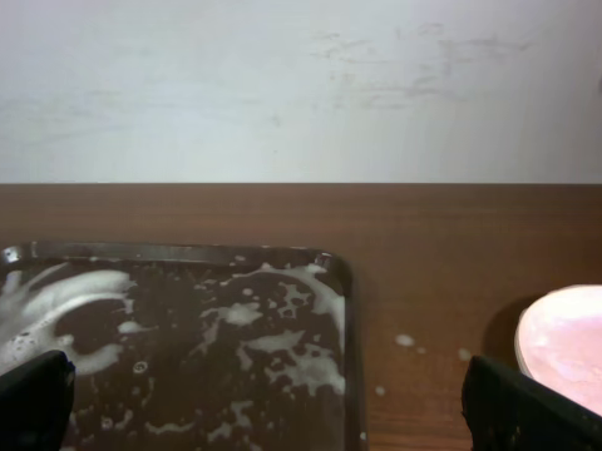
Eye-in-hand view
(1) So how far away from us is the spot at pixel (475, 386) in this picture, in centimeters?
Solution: ~9.3 centimeters
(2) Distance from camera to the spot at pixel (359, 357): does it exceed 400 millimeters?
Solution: Nope
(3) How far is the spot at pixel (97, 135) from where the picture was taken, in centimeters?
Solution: ~61.0 centimeters
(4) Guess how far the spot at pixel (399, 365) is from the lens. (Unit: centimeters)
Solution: ~31.7 centimeters
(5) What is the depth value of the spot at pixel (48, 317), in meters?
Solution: ~0.358 meters
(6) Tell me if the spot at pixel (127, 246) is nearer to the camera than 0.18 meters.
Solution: Nope
